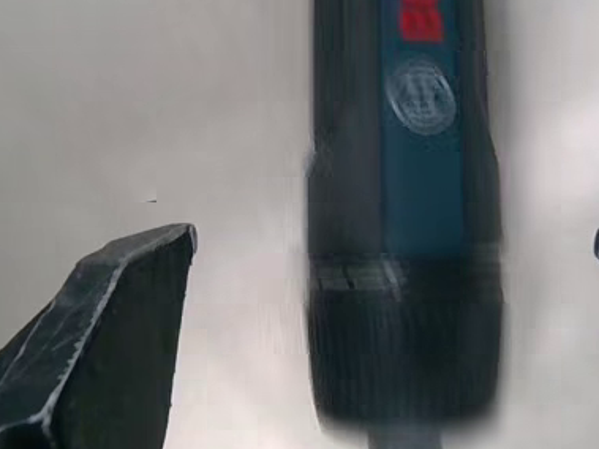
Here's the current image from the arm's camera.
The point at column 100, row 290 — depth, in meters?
Approx. 0.074 meters.
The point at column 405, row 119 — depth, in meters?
Approx. 0.103 meters.
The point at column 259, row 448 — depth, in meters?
Approx. 0.134 meters.
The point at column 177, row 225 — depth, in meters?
Approx. 0.112 meters.
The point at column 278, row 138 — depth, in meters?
Approx. 0.137 meters.
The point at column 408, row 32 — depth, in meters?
Approx. 0.105 meters.
